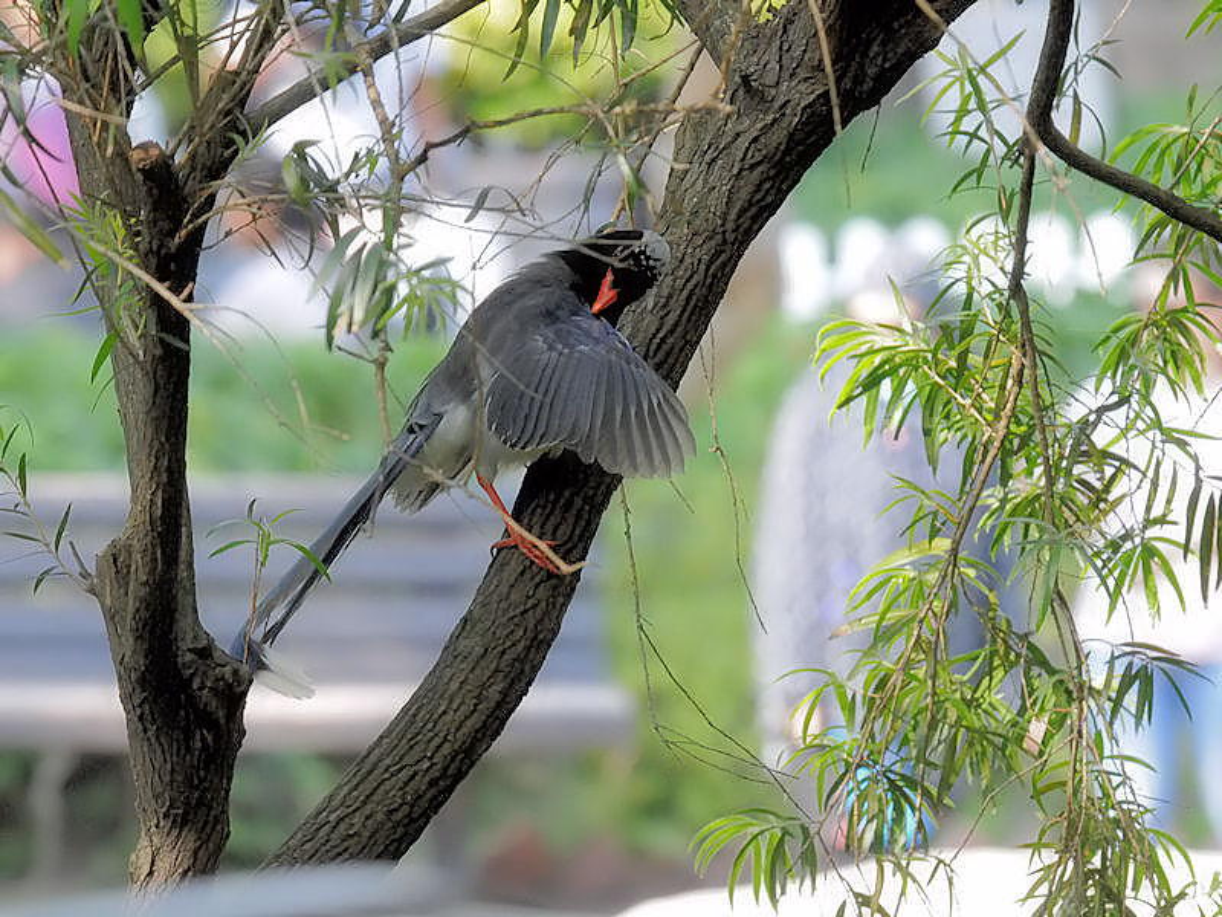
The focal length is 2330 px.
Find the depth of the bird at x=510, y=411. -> It's roughly 6.5 feet from the lens.
